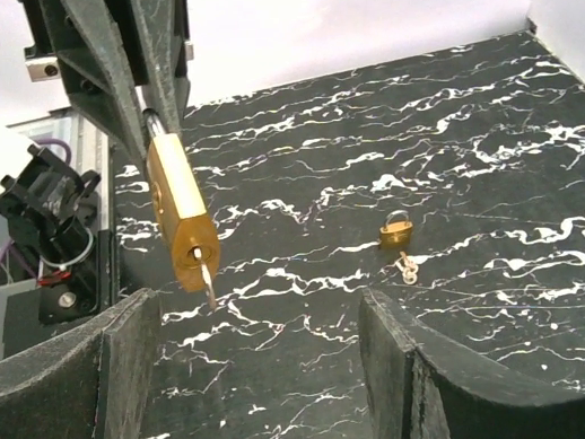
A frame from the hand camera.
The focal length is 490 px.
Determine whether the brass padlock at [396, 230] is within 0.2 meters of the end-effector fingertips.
no
